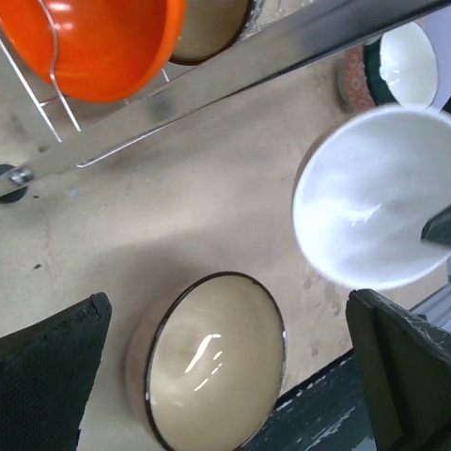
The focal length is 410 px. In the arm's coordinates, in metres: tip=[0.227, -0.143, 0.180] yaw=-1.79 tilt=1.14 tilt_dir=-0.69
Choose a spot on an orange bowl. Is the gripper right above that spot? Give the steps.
Orange bowl: at (116, 33)
Going straight down, the gripper lands at: (61, 286)
Offset right in the image ≈ -0.011 m, ignoring height (the point only appears right of the landing spot because of the viewpoint)
Offset up in the image ≈ 0.136 m
Image right, in the arm's axes = (cos(yaw), sin(yaw)) = (cos(-1.79), sin(-1.79)) = (-0.217, -0.976)
Image up, in the arm's axes = (-sin(yaw), cos(yaw)) = (0.976, -0.217)
Move = offset right × image right + offset up × image up = -0.011 × (-0.217, -0.976) + 0.136 × (0.976, -0.217) = (0.135, -0.019) m
Goal = tip + move = (0.227, -0.143) + (0.135, -0.019) = (0.362, -0.162) m
Distance to move = √(0.135² + (-0.019)²) = 0.136 m
Lined up (within 0.02 m)? 0.136 ≥ 0.02, so no
